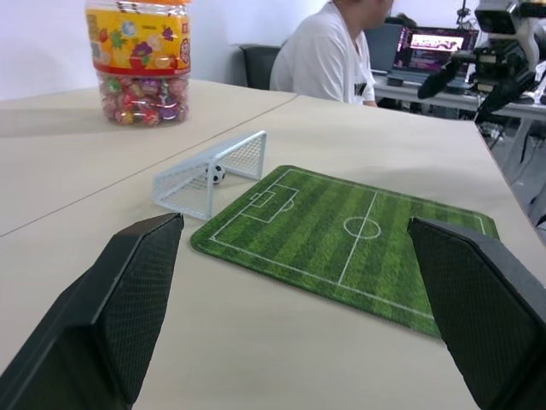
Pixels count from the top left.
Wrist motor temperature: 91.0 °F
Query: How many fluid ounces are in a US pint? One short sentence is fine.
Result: There are 16 US fluid ounces in a US pint.
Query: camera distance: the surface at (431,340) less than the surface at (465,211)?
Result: Yes.
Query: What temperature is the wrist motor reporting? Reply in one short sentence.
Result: The wrist motor is reporting 91.0 °F.
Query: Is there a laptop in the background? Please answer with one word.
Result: Yes
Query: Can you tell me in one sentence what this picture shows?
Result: A robot gripper's two dark fingers reach over a pale table with a green football-pitch mat, a small white goal with a ball, and a jar of colourful wrapped sweets, while a person in white sits behind.
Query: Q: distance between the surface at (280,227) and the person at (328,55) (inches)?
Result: 36.2
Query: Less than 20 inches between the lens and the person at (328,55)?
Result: No.
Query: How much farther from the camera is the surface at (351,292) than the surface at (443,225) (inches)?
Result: 5.2
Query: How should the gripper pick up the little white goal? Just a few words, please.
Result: Gently, by its frame.
